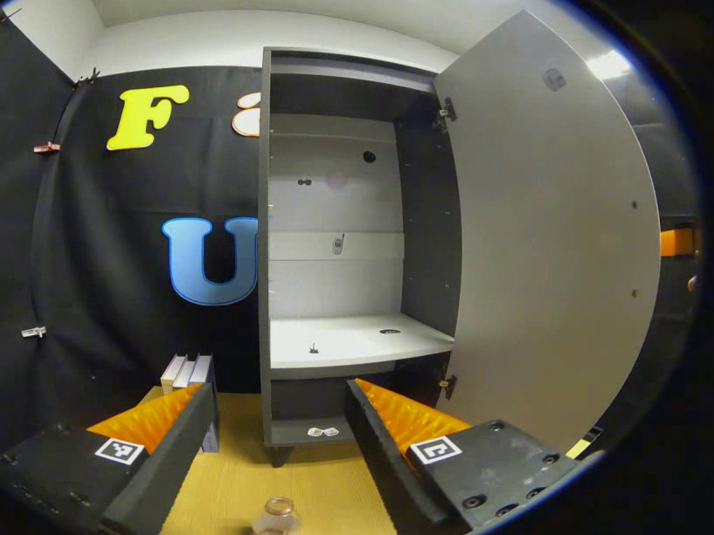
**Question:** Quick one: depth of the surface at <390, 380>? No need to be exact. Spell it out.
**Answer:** Seven hundred twenty-eight millimetres

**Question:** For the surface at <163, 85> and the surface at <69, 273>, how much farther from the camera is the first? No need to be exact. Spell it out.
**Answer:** Eighty-four millimetres

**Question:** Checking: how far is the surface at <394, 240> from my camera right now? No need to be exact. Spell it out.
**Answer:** Seven hundred fifty-two millimetres

